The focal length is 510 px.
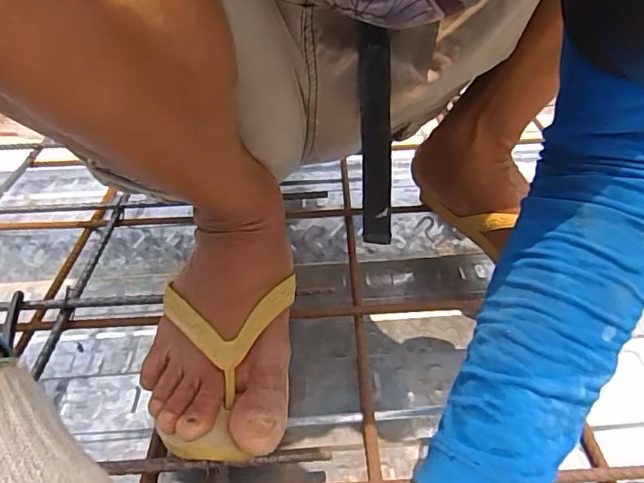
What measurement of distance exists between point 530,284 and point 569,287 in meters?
0.020

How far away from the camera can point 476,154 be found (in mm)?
471

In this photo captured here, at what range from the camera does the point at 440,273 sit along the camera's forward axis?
0.574 meters

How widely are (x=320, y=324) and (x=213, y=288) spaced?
0.163m

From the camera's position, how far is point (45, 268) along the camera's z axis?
58.3cm

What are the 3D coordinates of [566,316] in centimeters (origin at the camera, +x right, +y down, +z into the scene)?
(11.6, 3.5, 24.3)

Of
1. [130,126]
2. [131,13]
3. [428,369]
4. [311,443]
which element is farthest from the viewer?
[428,369]

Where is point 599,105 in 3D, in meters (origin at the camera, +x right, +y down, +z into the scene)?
(0.139, -0.068, 0.248)

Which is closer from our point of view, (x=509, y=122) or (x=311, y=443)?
(x=311, y=443)

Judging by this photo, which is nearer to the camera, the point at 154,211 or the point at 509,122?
the point at 509,122

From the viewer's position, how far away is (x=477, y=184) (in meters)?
0.474

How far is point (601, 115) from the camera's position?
250 millimetres

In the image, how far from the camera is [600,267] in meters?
0.248

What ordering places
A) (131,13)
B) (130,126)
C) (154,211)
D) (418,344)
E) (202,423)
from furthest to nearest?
(154,211)
(418,344)
(202,423)
(130,126)
(131,13)

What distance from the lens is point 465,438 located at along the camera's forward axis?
0.238 meters

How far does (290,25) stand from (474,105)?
20.7 cm

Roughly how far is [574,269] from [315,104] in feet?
0.782

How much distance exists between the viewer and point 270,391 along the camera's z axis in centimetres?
33.9

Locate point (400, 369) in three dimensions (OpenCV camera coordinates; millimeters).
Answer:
(63, 101, 418)

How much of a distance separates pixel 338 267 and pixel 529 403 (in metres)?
0.356

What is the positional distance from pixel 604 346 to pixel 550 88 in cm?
26.6

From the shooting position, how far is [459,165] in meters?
0.488

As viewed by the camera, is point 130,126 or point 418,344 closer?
point 130,126
